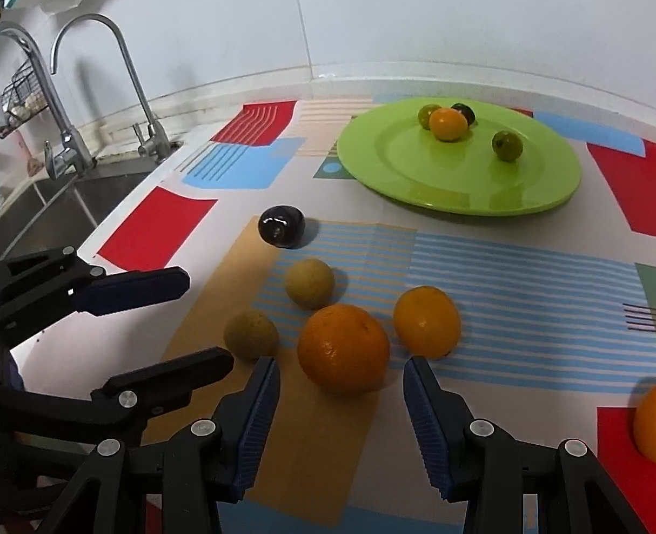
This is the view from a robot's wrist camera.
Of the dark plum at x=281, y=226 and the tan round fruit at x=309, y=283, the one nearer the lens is the tan round fruit.
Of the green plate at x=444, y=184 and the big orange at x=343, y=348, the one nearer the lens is the big orange.
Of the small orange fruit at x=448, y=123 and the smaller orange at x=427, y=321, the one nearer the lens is the smaller orange.
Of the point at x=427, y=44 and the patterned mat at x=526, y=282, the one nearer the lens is the patterned mat at x=526, y=282.
